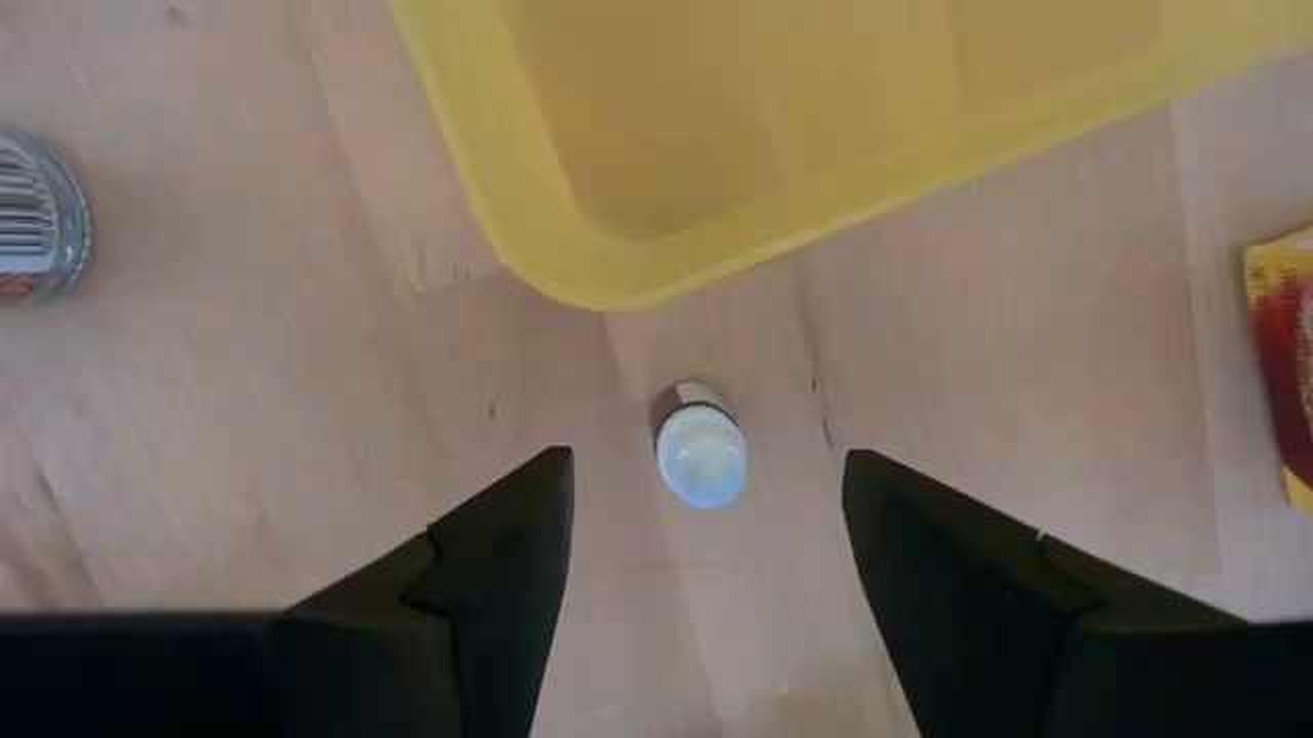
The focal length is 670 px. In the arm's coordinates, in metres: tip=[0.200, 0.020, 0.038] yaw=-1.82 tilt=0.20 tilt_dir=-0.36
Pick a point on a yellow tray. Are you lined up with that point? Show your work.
Yellow tray: at (682, 132)
Spot straight below the gripper: (708, 453)
Offset right in the image ≈ -0.003 m
Offset up in the image ≈ 0.063 m
Image right, in the arm's axes = (cos(yaw), sin(yaw)) = (cos(-1.82), sin(-1.82)) = (-0.247, -0.969)
Image up, in the arm's axes = (-sin(yaw), cos(yaw)) = (0.969, -0.247)
Move = offset right * image right + offset up * image up = -0.003 * (-0.247, -0.969) + 0.063 * (0.969, -0.247) = (0.062, -0.013) m
New position = tip + move = (0.200, 0.020) + (0.062, -0.013) = (0.262, 0.007) m
Length of the move = sqrt(0.062^2 + (-0.013)^2) = 0.063 m
Lined up (within 0.02 m)? 0.063 >= 0.02, so no
